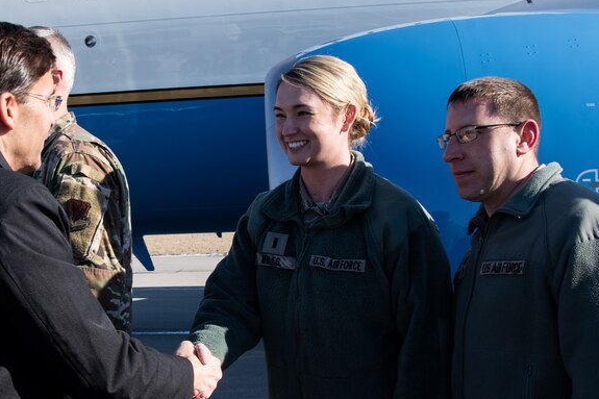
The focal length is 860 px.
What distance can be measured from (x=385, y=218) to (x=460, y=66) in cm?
232

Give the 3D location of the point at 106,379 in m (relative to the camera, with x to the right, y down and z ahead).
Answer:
(-0.40, 0.38, 1.78)

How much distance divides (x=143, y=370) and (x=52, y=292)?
1.06 ft

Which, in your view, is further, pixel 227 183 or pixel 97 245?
pixel 227 183

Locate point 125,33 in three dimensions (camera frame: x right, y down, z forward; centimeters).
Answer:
(-159, -151, 792)

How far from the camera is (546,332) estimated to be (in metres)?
2.02

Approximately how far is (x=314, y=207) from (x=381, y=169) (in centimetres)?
187

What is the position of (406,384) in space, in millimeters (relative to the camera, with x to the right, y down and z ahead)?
(284, 491, 2272)

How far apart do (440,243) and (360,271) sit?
0.80ft

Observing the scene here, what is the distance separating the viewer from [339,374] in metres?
2.35

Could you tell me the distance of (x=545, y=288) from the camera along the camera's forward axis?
2.03 m

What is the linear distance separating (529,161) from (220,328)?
0.98m

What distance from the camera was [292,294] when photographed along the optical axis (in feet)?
7.98

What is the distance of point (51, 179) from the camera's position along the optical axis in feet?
8.50

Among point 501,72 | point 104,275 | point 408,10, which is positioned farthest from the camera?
point 408,10

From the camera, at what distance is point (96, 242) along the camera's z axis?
2.57m

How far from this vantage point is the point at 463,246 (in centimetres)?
417

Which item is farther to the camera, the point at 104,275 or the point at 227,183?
the point at 227,183

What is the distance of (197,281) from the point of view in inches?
656

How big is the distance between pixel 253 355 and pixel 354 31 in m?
3.27

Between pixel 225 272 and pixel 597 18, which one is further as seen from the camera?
pixel 597 18

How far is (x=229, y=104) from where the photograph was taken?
25.6 feet

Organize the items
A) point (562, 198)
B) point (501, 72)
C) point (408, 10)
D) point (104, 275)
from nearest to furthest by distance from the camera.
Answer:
point (562, 198) → point (104, 275) → point (501, 72) → point (408, 10)
